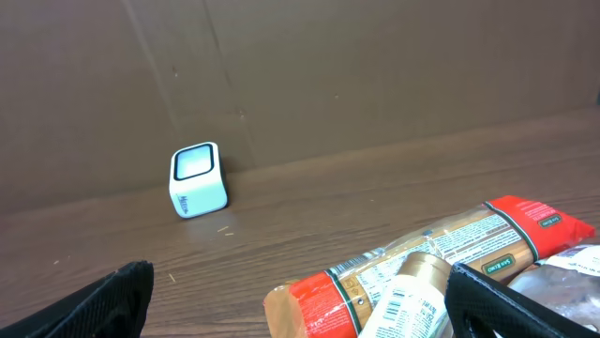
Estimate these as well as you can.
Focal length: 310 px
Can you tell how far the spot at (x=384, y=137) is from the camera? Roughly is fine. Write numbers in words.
Sixty-one centimetres
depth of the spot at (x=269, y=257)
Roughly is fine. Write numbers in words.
Thirty-nine centimetres
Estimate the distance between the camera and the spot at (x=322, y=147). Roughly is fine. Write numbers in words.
Sixty-three centimetres
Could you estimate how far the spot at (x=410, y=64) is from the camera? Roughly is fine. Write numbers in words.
Fifty-five centimetres
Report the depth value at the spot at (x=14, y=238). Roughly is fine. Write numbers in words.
Sixty-two centimetres
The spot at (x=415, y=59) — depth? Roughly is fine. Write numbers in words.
Fifty-four centimetres
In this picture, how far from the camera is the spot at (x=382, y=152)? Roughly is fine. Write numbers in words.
Fifty-eight centimetres
